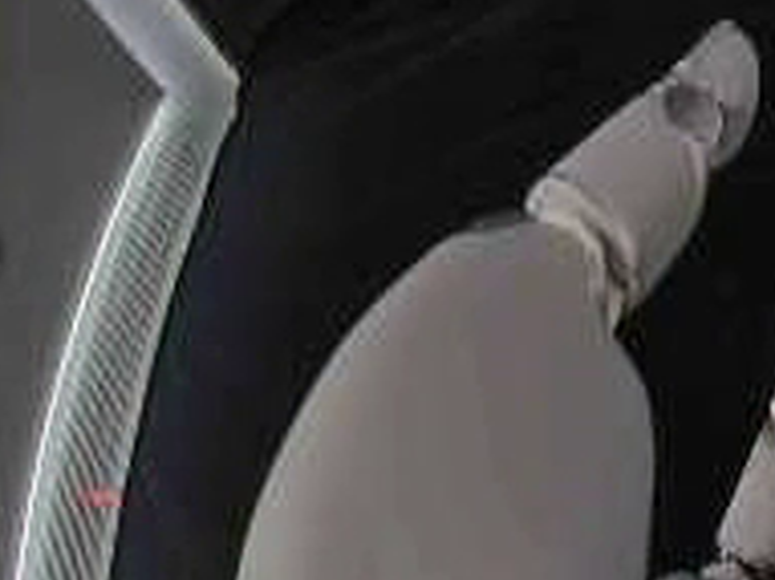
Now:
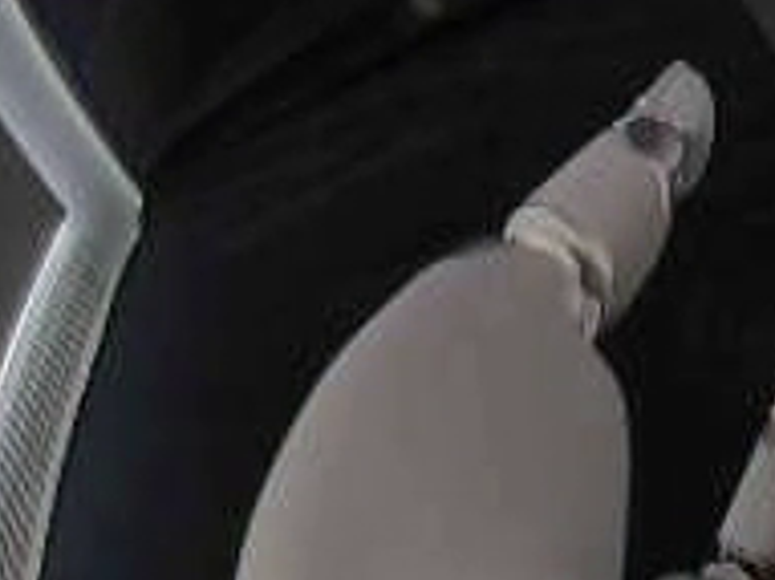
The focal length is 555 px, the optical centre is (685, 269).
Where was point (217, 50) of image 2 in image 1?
out of view
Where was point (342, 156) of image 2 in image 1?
[435, 32]
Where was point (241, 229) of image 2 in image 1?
[335, 108]
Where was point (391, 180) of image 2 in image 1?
[485, 53]
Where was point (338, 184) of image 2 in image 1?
[432, 59]
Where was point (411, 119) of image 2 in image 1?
out of view
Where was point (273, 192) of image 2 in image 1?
[367, 71]
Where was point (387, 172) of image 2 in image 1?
[481, 46]
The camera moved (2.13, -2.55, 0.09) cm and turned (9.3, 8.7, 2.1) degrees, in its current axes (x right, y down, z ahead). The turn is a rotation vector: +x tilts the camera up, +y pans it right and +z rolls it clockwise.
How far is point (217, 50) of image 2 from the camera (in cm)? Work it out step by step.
Match in image 1: out of view, so can't triangulate
Depth by eye ≈ 127.2 cm
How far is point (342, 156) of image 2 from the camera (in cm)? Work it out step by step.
Match in image 1: (435, 32)
Lens distortion: too large to triangulate
Depth by eye ≈ 138.4 cm
